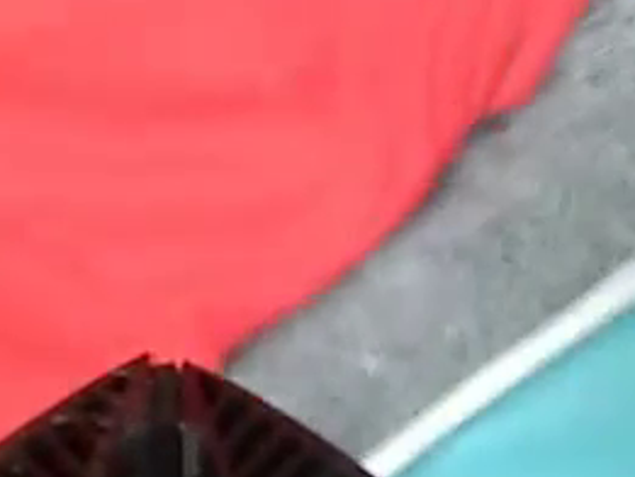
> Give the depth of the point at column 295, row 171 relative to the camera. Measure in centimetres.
21.2
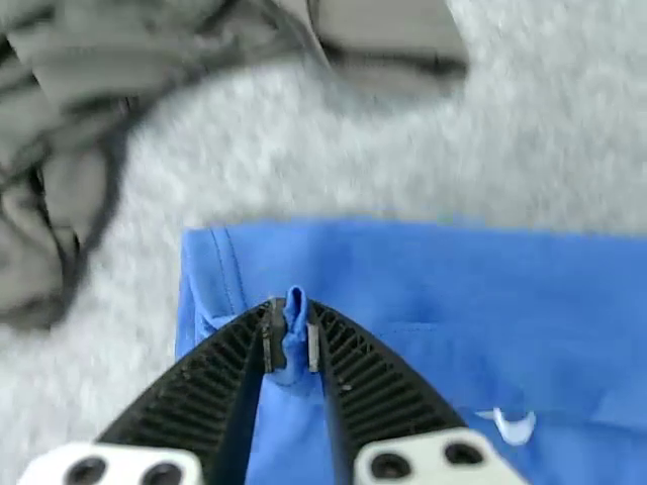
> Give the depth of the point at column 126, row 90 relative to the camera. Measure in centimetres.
20.3
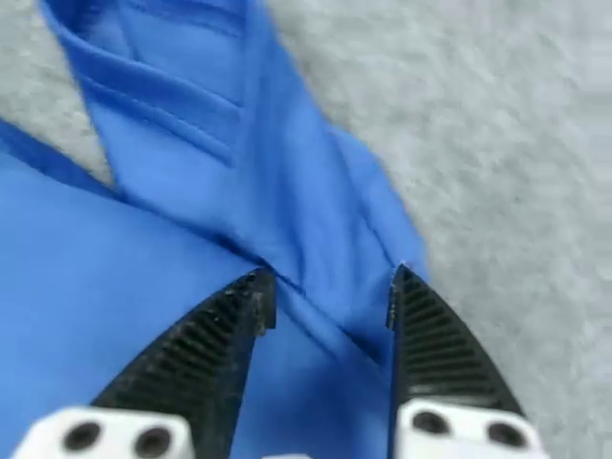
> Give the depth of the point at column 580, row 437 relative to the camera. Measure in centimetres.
17.9
